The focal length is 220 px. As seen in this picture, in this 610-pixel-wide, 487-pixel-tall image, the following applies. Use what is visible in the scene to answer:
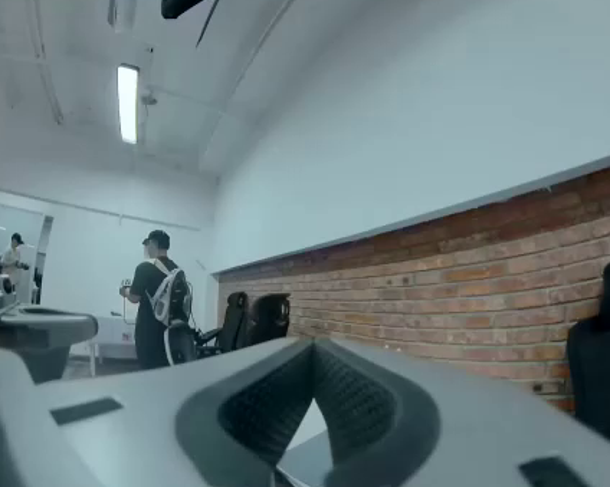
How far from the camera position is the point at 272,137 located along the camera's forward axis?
2.019 metres

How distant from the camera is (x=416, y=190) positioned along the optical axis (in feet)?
2.522

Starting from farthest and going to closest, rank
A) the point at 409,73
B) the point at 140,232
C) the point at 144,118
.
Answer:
1. the point at 140,232
2. the point at 144,118
3. the point at 409,73

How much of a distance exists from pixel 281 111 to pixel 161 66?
140.7 centimetres

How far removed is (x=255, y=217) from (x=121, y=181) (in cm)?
277.1

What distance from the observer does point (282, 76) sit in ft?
6.059

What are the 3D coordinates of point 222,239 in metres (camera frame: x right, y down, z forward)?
(-1.147, -0.052, 2.901)

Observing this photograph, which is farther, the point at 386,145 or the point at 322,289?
the point at 322,289

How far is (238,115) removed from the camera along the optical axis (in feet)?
7.675

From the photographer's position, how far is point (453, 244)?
0.752m

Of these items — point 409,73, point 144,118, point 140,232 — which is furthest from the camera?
point 140,232

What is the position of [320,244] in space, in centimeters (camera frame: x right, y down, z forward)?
(8.7, 0.9, 123.4)

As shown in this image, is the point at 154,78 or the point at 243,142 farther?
the point at 243,142

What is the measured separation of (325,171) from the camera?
124.8 cm

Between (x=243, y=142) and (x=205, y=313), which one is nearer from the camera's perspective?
(x=243, y=142)

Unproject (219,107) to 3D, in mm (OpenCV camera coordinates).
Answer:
(-1045, -1635, 2231)

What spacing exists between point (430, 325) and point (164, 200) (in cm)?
387.5

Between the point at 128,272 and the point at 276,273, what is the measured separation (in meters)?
2.563

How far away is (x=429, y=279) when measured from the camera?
0.820m

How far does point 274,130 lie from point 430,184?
1775 millimetres

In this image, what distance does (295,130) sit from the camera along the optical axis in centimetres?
163.8

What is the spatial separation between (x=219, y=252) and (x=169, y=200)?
54.54 inches

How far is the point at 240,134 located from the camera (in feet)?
8.669
